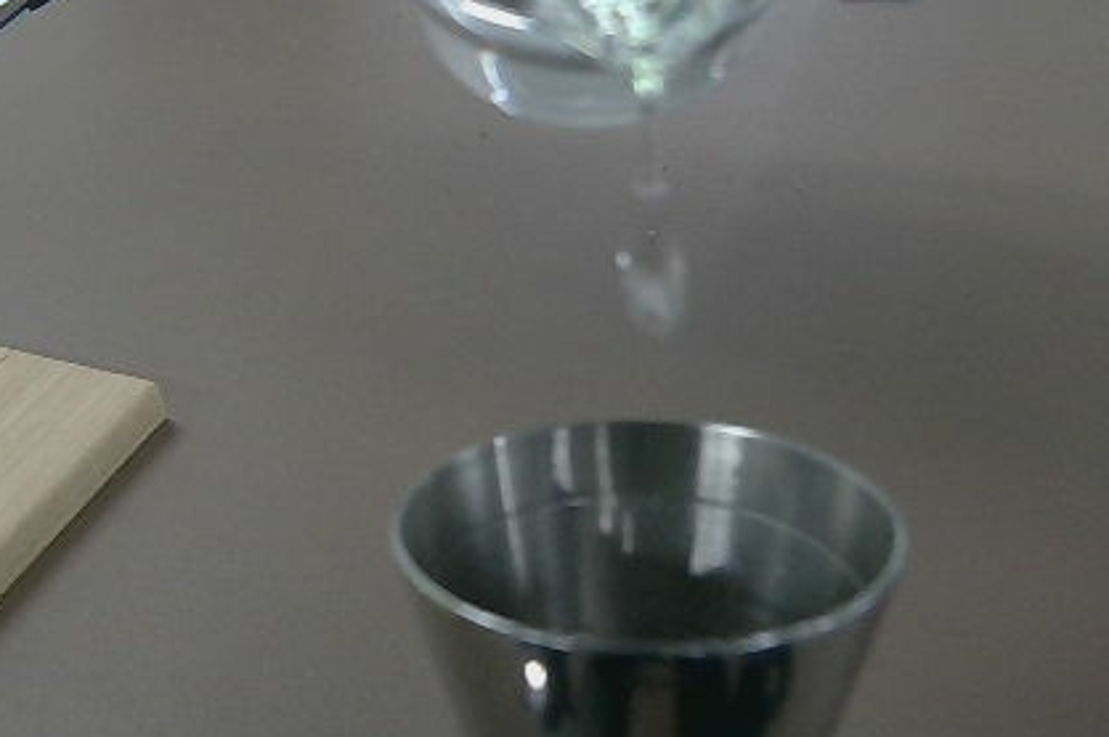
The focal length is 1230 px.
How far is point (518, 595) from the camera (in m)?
0.14
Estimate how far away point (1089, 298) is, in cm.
47.8
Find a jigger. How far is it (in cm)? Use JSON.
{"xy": [648, 621], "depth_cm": 14.4}
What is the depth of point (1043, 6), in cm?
71.3
